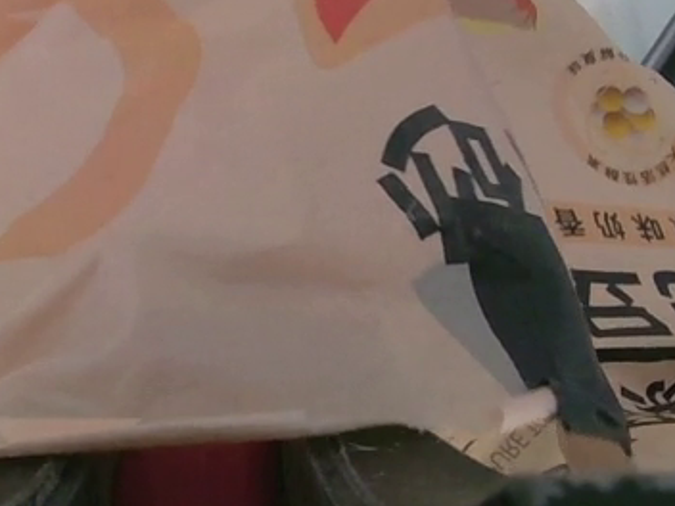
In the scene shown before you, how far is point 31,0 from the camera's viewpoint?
0.525 feet

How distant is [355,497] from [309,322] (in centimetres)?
4.0

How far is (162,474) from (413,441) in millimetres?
31

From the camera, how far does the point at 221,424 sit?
8.9 cm

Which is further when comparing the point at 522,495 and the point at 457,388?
the point at 457,388

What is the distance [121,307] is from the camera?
3.89 inches

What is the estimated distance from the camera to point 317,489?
0.251 ft

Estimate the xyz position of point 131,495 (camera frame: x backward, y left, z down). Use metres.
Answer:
(-0.097, 0.025, 0.029)

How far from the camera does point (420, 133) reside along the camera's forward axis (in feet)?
0.439

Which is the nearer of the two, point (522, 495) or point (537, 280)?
point (522, 495)

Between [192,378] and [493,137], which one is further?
[493,137]

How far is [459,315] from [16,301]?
0.199ft

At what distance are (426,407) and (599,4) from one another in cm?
37.6

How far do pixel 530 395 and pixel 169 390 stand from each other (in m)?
0.052

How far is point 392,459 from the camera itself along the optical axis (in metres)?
0.081

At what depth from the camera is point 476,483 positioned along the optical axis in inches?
2.96

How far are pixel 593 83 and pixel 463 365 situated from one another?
0.478 ft

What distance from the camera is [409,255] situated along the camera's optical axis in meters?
0.120

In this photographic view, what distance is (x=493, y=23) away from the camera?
22.6cm

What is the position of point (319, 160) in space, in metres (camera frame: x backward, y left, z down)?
(-0.124, 0.003, -0.014)

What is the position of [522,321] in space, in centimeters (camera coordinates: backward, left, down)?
(-12.6, -2.6, 1.0)

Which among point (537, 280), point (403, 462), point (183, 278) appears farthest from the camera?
point (537, 280)

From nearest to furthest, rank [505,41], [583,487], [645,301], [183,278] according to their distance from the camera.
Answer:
[583,487] < [183,278] < [645,301] < [505,41]
